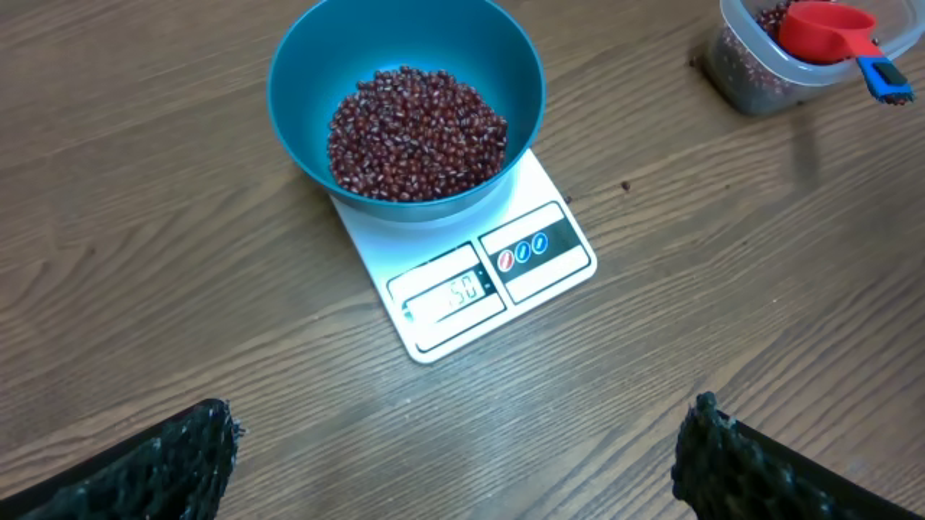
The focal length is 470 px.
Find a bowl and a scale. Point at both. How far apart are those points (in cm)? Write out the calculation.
Bowl: at (351, 38), depth ≈ 32.6 cm
Scale: at (470, 267), depth ≈ 33.2 cm
Difference in the image plane ≈ 18.0 cm
Depth difference = 33.2 - 32.6 = 0.6 cm
Distance = √(difference in the image plane² + depth difference²) = √(18.0² + 0.6²) = 18.0 cm
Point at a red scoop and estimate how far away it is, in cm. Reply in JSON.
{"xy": [827, 29], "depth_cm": 36.7}
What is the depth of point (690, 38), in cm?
44.5
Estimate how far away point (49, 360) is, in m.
0.31
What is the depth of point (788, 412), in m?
0.33
